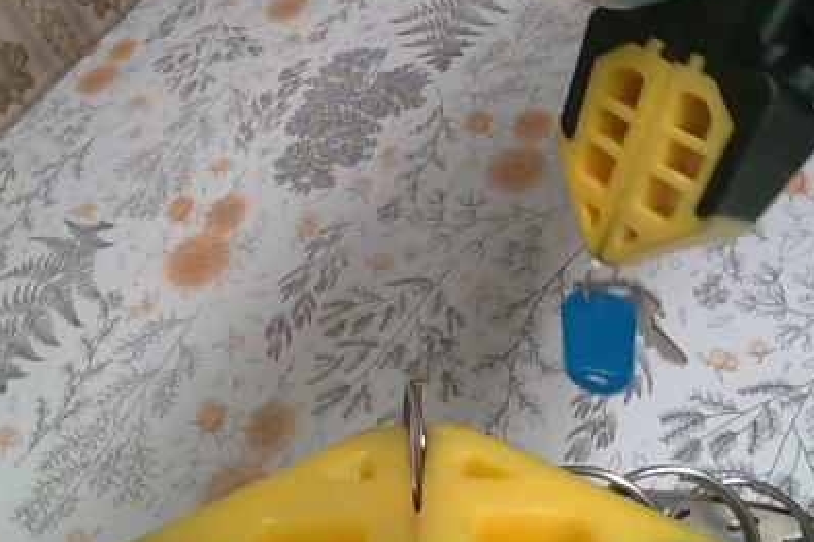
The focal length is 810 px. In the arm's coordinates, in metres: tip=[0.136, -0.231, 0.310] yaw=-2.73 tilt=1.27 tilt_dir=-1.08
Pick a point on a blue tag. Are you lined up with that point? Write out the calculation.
Blue tag: at (596, 316)
Where the gripper would land if it went straight down: below the picture
Error right in the picture ≈ 0.029 m
Error up in the picture ≈ 0.101 m
Picture right, in the arm's axes = (cos(yaw), sin(yaw)) = (cos(-2.73), sin(-2.73)) = (-0.916, -0.400)
Picture up, in the arm's axes = (-sin(yaw), cos(yaw)) = (0.400, -0.916)
Move = error right * picture right + error up * picture up = 0.029 * (-0.916, -0.400) + 0.101 * (0.400, -0.916) = (0.014, -0.104) m
Goal = tip + move = (0.136, -0.231) + (0.014, -0.104) = (0.150, -0.335) m
Length of the move = sqrt(0.014^2 + (-0.104)^2) = 0.105 m
Lined up (within 0.02 m)? 0.105 >= 0.02, so no
